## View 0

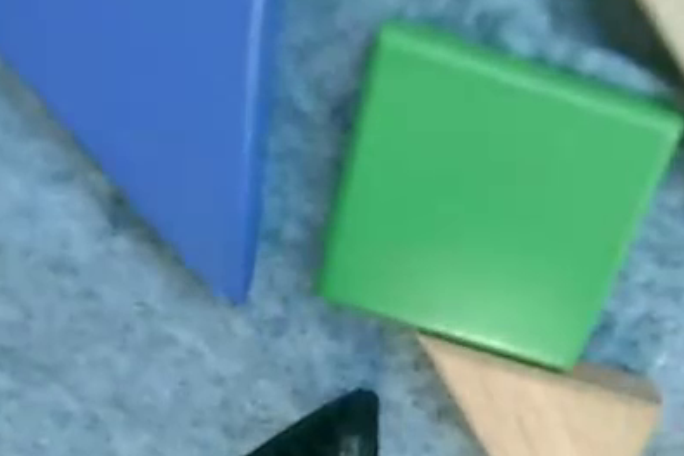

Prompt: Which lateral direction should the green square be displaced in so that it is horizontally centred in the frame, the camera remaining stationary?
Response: left

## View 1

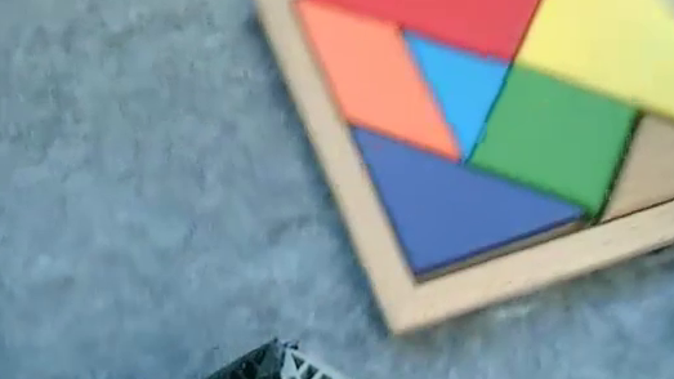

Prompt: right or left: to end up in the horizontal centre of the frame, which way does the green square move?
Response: left

